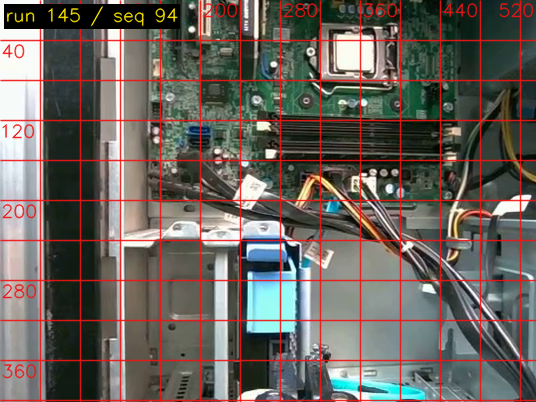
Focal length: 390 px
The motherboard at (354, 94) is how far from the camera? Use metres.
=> 0.313 m.
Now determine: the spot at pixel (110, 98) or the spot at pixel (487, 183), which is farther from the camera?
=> The spot at pixel (487, 183).
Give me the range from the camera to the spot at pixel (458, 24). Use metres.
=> 0.326 m.
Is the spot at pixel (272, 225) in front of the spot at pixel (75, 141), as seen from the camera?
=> No.
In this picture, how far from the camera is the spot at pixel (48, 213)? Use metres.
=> 0.141 m.
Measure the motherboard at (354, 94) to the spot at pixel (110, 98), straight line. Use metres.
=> 0.213 m.
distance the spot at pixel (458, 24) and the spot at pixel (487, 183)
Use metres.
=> 0.135 m.
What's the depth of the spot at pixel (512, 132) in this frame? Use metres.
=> 0.336 m.
